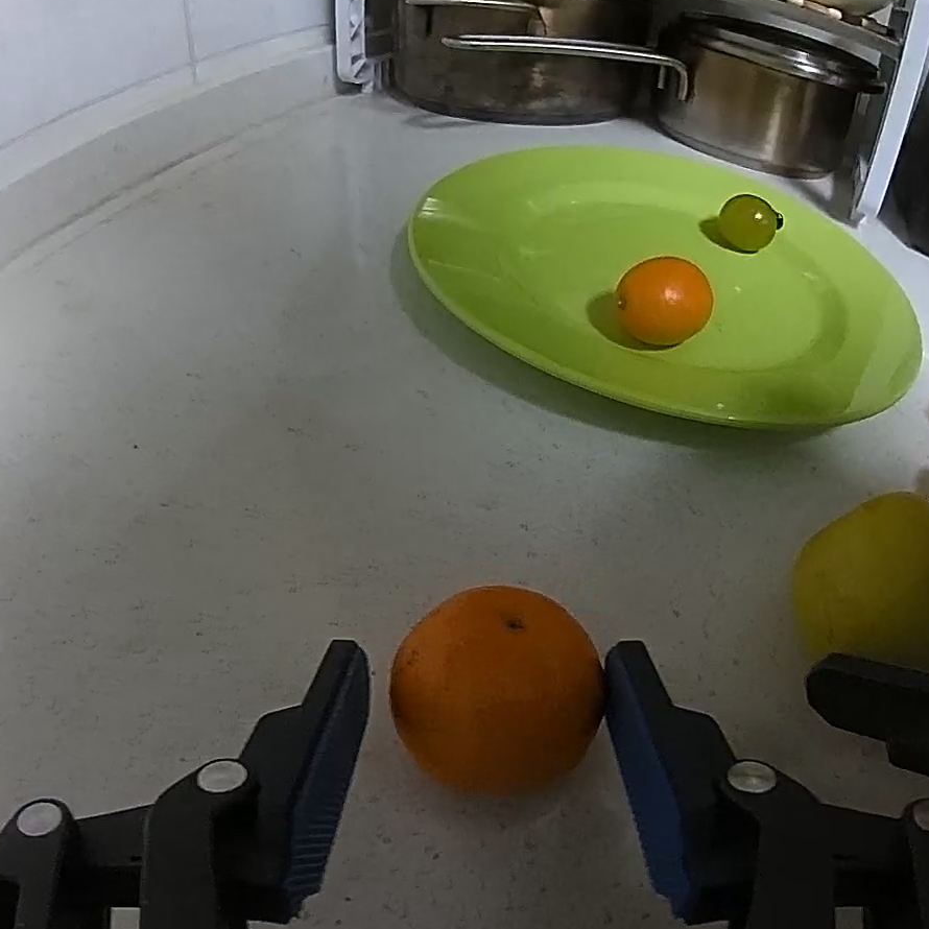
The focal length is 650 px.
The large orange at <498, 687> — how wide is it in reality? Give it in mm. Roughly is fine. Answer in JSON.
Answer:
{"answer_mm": 40}
